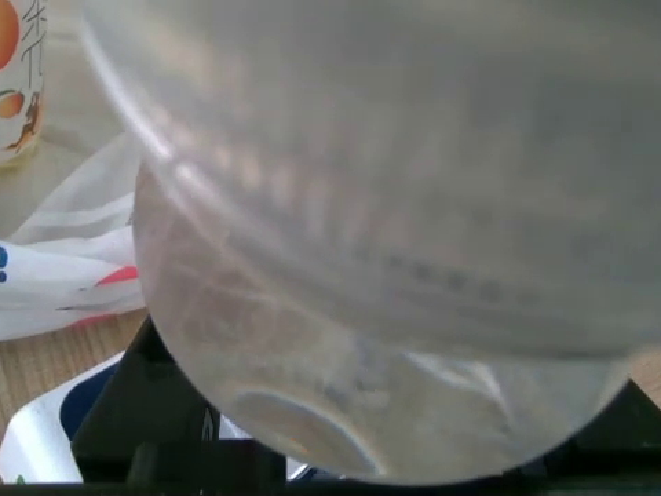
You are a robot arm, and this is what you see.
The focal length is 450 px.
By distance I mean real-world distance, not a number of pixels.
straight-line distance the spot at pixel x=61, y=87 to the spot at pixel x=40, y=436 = 9in.
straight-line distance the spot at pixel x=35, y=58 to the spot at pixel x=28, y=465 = 8in.
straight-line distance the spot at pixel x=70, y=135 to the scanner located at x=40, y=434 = 7in.
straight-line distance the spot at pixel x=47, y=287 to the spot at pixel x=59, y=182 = 4in.
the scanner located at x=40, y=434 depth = 6in.
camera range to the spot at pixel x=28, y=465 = 6in.
